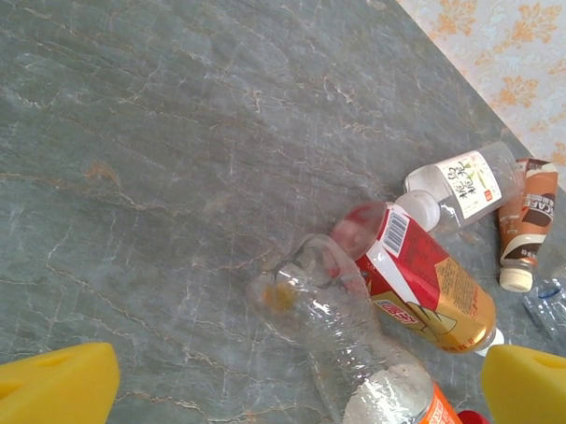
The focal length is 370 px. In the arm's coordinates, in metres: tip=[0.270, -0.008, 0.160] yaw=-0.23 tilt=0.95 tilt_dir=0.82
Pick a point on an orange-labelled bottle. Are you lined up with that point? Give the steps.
Orange-labelled bottle: at (374, 393)
Spot straight below the gripper: (152, 355)
Error right in the image: about 0.118 m
Error up in the image: about -0.023 m
Image right, in the arm's axes = (cos(yaw), sin(yaw)) = (cos(-0.23), sin(-0.23)) = (0.974, -0.228)
Image up, in the arm's axes = (-sin(yaw), cos(yaw)) = (0.228, 0.974)
Move = error right * image right + error up * image up = 0.118 * (0.974, -0.228) + (-0.023) * (0.228, 0.974) = (0.110, -0.049) m
New position = tip + move = (0.270, -0.008) + (0.110, -0.049) = (0.380, -0.057) m
Distance to move = sqrt(0.110^2 + (-0.049)^2) = 0.120 m
Lined up (within 0.02 m)? 0.120 >= 0.02, so no
